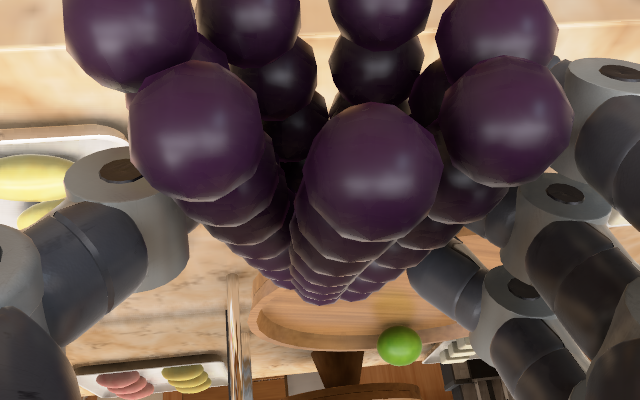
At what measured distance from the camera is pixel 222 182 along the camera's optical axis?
0.283ft

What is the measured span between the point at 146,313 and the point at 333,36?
62.0 centimetres

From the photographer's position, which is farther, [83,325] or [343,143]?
[83,325]

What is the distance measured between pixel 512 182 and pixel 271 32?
0.054m

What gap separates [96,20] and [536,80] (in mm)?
69

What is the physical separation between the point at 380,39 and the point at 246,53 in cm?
2.7

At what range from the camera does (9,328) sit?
88 millimetres

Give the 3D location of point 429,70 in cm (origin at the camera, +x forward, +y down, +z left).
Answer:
(12.2, -2.8, -2.4)

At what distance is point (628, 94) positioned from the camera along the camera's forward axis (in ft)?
0.359

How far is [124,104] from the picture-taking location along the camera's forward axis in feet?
1.381

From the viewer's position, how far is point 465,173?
10.0cm

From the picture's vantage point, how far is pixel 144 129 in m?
0.083

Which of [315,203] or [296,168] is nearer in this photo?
[315,203]

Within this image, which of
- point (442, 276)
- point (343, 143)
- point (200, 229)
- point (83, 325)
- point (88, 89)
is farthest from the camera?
point (200, 229)

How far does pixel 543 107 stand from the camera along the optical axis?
0.089m

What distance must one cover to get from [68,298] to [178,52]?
51 millimetres

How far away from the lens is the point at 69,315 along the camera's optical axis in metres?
0.107

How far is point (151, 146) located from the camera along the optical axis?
83 millimetres

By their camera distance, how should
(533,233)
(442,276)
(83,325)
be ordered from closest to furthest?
(83,325)
(533,233)
(442,276)

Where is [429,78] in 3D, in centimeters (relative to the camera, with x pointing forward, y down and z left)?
(12.1, -2.6, -2.3)

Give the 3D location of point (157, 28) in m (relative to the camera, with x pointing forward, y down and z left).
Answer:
(0.088, -0.027, 0.025)

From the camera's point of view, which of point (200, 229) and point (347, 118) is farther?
point (200, 229)

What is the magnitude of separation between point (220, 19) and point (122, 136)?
0.347 m
